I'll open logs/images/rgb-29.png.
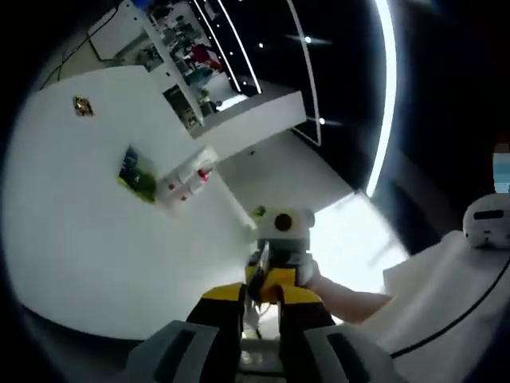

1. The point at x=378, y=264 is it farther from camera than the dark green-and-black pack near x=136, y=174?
yes
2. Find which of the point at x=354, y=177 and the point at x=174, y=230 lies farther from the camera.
the point at x=354, y=177
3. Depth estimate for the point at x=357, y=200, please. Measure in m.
~2.67 m
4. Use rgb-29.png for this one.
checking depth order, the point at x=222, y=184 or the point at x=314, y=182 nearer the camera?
the point at x=222, y=184
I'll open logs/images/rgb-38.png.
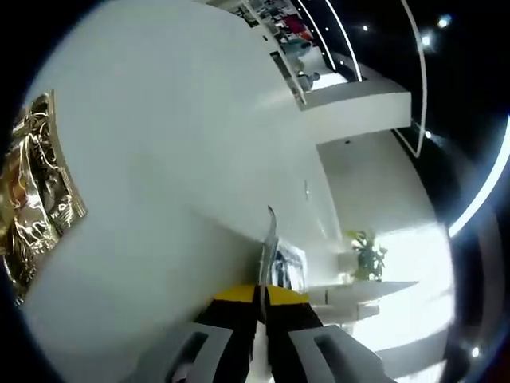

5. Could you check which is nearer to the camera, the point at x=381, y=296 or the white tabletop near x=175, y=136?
the white tabletop near x=175, y=136
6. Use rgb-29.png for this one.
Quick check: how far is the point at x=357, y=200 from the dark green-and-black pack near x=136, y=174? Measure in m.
~3.06 m
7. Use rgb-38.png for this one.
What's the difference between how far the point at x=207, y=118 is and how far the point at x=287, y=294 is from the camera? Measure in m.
~0.02 m
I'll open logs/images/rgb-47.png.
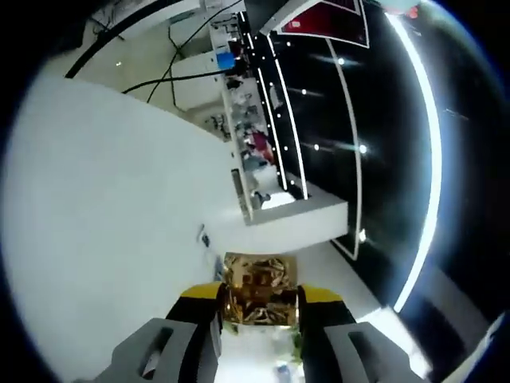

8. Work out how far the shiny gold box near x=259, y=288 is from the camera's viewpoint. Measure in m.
~0.10 m
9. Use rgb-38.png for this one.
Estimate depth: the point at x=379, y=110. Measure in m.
~1.78 m
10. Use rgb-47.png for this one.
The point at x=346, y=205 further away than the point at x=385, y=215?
yes
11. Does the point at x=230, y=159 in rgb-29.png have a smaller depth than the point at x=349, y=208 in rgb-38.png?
no
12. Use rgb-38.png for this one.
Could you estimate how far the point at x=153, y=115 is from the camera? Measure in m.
~0.07 m
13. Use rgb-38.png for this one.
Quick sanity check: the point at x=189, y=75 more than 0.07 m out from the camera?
yes
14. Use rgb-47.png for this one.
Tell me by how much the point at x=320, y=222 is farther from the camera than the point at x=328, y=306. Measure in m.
~2.87 m
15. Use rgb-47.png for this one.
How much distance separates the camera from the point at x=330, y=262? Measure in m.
~3.32 m
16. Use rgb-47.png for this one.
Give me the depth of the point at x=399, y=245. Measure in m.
~1.92 m
